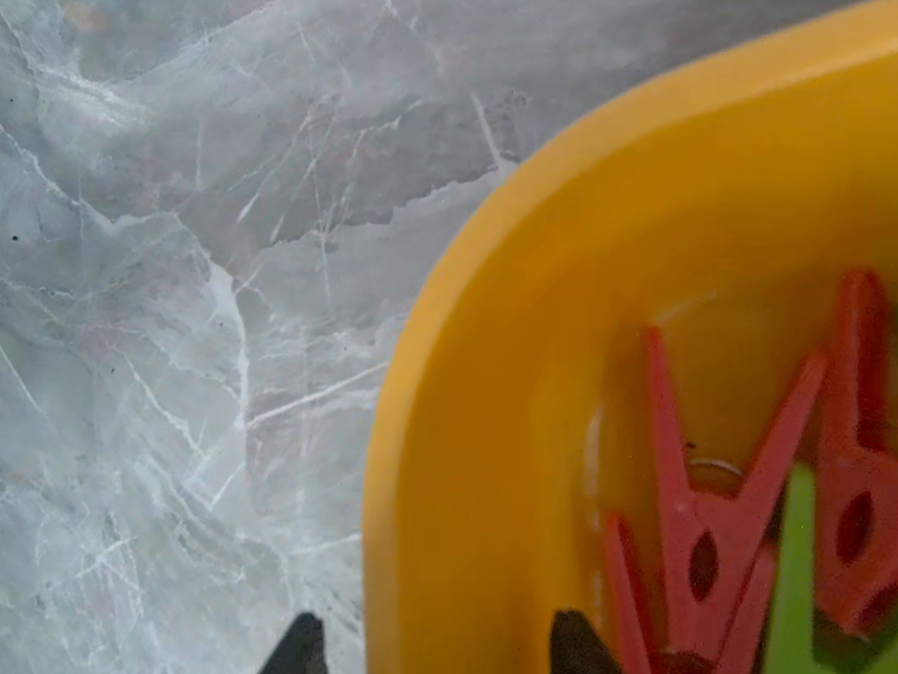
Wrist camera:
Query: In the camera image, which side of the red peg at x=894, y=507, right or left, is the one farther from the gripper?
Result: Right.
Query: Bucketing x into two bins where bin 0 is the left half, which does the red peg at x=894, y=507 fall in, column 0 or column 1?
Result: Column 1.
